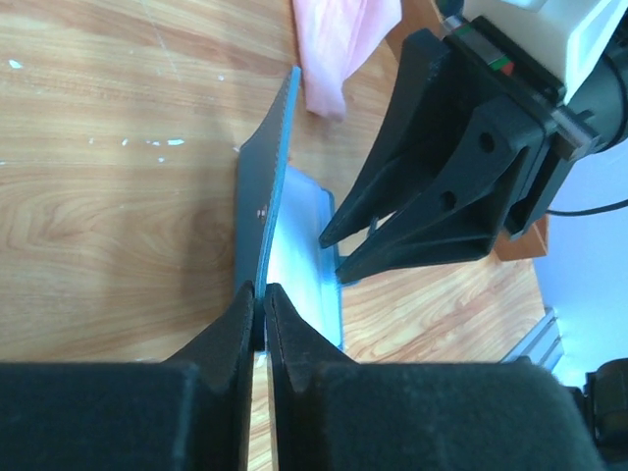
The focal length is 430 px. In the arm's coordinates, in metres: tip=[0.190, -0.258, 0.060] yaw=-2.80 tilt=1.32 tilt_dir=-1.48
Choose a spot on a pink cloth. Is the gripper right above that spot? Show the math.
Pink cloth: pixel (343, 26)
Going straight down, the gripper lands at: (179, 310)
Gap right in the picture ≈ 0.109 m
Gap up in the picture ≈ 0.228 m
Picture right, in the arm's axes = (cos(yaw), sin(yaw)) = (cos(-2.80), sin(-2.80)) = (-0.942, -0.335)
Picture up, in the arm's axes = (-sin(yaw), cos(yaw)) = (0.335, -0.942)
Move = gap right × picture right + gap up × picture up = 0.109 × (-0.942, -0.335) + 0.228 × (0.335, -0.942) = (-0.026, -0.251) m
Goal = tip + move = (0.190, -0.258) + (-0.026, -0.251) = (0.164, -0.509) m
Length of the move = √((-0.026)² + (-0.251)²) = 0.252 m
Lined up (within 0.02 m)? 0.252 ≥ 0.02, so no
